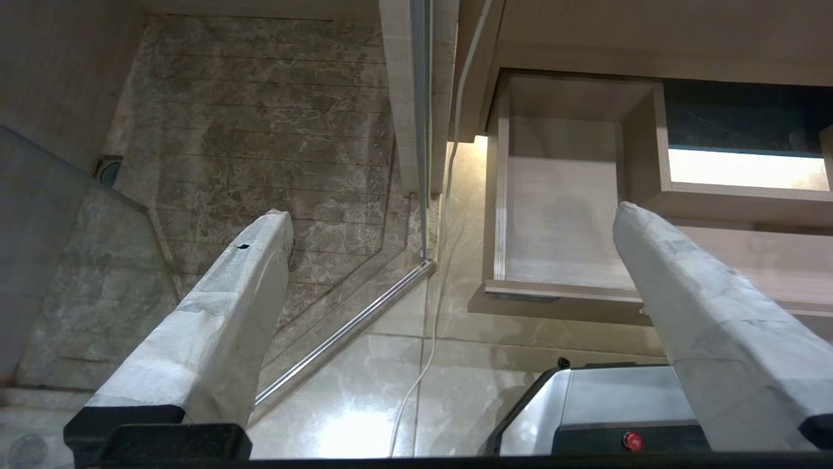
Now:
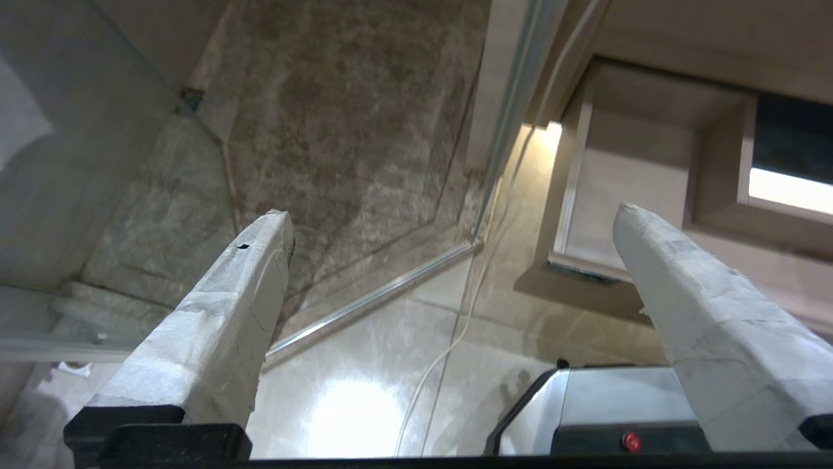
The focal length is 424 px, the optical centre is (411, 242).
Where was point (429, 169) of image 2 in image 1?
[368, 197]
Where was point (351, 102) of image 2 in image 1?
[278, 143]
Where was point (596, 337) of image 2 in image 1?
[561, 335]
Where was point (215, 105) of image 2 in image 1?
[135, 169]
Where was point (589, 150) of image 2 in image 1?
[514, 157]
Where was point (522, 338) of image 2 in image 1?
[490, 352]
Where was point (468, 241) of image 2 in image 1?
[419, 264]
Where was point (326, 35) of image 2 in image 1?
[241, 78]
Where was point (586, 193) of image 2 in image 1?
[521, 202]
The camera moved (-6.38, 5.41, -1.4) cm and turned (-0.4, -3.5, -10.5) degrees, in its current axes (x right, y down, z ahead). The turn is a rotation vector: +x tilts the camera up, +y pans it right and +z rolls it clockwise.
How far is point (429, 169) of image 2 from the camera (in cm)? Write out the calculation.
In image 1: (368, 197)
Lens distortion: small
Without the rotation = (368, 197) rotated by (0.4, 3.5, 10.5) degrees = (403, 189)
Parallax in x = 403 − 429 = -26 px
Pixels from centre = 403 − 411 = -8 px
Depth = (focal length × move right − pixels from centre × move ahead) ÷ parallax = (424 × (-6.38) − (-8) × (-1.4)) ÷ (-26) = (-2705.12 − 11.2) ÷ (-26) = -2716.32 ÷ (-26) = 104.5 cm
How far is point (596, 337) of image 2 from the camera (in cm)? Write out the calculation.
In image 1: (561, 335)
Lens distortion: small
Without the rotation = (561, 335) rotated by (0.4, 3.5, 10.5) degrees = (571, 363)
Parallax in y = 363 − 337 = 26 px
Pixels from centre = 363 − 242 = 121 px
Depth = (focal length × move down − pixels from centre × move ahead) ÷ parallax = (424 × 5.41 − 121 × (-1.4)) ÷ 26 = (2293.84 − (-169.4)) ÷ 26 = 2463.24 ÷ 26 = 94.7 cm
